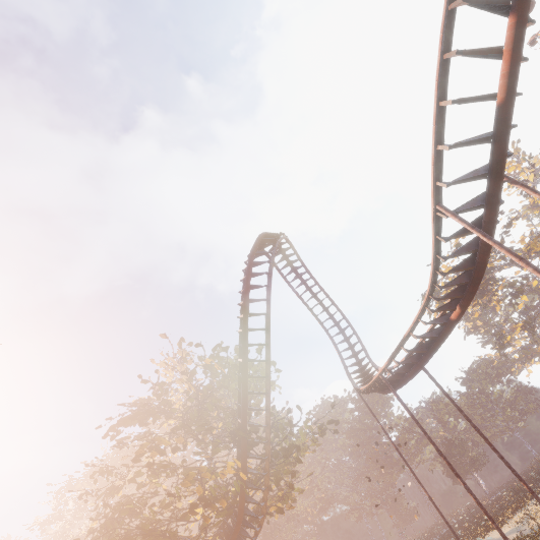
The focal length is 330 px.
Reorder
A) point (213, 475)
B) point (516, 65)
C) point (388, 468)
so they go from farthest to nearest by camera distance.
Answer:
point (388, 468)
point (213, 475)
point (516, 65)

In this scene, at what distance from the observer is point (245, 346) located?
748 inches

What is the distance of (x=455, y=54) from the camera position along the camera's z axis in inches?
280

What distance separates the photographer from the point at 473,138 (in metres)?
7.85

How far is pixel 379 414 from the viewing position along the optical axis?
67309 mm

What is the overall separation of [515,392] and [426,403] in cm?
1881

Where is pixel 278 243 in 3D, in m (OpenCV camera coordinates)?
(0.61, -1.77, 22.67)

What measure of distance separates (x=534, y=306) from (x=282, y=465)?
196 ft

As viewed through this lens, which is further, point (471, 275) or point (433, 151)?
point (471, 275)

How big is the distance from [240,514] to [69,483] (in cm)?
3903

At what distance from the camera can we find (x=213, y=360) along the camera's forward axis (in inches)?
937

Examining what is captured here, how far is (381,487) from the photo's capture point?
76113 millimetres

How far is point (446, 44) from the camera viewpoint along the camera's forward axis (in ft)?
24.1

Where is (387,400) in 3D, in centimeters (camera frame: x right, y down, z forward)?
(2516, 2785, 6767)

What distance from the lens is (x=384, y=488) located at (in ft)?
251

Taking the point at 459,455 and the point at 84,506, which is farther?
the point at 459,455

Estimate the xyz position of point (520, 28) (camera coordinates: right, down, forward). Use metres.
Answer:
(5.26, -5.04, 6.74)

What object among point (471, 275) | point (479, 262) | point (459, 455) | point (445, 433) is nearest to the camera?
point (479, 262)

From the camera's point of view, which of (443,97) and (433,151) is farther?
(433,151)

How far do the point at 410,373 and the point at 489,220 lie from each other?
9223 mm

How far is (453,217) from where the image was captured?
8.60m

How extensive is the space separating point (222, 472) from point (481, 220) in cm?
1811

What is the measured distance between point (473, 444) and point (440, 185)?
79378mm
